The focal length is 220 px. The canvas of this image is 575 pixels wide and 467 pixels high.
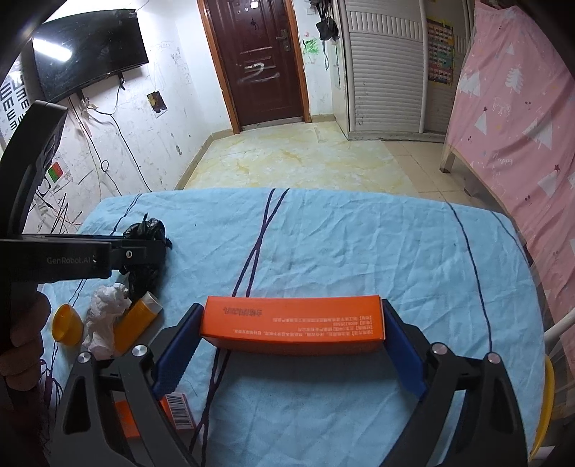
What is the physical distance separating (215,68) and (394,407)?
2.61m

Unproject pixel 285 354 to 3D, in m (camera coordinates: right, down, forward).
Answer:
(-0.001, 0.059, 0.110)

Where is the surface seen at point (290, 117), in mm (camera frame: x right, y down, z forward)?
(18, -1452, 2210)

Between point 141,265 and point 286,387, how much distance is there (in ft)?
0.43

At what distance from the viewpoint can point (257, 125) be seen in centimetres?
226.9

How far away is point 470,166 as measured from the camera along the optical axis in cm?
102.0

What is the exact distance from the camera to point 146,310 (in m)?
0.12

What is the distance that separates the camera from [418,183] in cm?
132.4

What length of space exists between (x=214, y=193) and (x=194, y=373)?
16.9 centimetres

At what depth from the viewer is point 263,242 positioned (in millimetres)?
165

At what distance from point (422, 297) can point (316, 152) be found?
71.27 inches

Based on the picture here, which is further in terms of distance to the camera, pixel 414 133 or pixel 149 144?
pixel 414 133

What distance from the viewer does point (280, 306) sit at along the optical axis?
104 millimetres

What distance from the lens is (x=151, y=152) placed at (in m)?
1.24

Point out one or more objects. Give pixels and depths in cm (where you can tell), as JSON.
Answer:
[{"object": "light blue cloth", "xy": [341, 252], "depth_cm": 14.9}, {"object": "bag", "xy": [146, 230], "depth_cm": 15.2}, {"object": "barcode", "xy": [178, 410], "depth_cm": 8.5}, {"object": "long orange box", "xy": [293, 323], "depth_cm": 9.7}, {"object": "yellow cap", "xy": [67, 323]}, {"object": "small orange tube", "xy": [138, 320], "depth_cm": 12.1}]

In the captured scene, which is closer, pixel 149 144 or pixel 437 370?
pixel 437 370

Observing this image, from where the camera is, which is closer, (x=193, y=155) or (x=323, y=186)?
(x=323, y=186)

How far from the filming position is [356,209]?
6.74 inches
